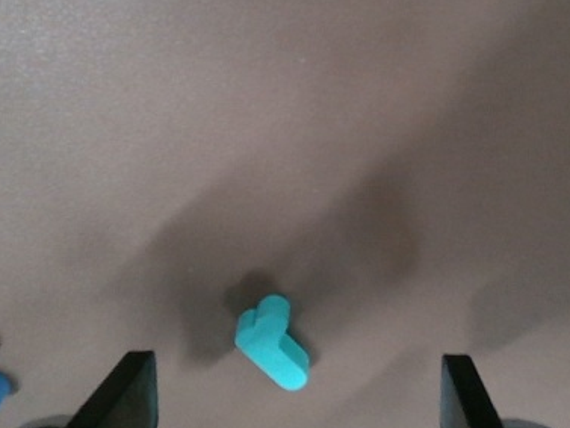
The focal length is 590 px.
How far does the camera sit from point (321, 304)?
0.165 m

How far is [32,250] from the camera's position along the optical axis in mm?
162

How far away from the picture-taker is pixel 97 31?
0.442 ft

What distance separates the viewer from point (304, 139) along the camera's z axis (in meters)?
0.144

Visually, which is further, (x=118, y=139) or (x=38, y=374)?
(x=38, y=374)

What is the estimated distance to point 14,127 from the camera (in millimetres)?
146

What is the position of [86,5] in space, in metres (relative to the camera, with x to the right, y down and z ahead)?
(-0.044, -0.047, 0.132)

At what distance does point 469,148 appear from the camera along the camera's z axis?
0.468 feet

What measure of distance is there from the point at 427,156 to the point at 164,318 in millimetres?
85

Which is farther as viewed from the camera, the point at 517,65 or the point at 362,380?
the point at 362,380

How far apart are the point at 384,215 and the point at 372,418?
70mm

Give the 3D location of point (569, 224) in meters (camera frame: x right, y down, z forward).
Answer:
(0.076, 0.003, 0.151)

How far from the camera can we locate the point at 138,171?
15.0 centimetres

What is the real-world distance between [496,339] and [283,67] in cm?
10.0

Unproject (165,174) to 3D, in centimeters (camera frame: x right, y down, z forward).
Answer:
(-2.9, -1.0, 15.0)

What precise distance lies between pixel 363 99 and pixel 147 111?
5.2 centimetres

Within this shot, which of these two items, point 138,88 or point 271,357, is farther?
point 271,357

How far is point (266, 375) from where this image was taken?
0.177 metres

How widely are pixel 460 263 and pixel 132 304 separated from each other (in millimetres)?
91

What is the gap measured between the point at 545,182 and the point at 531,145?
1.1 centimetres

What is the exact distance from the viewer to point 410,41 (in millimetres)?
132
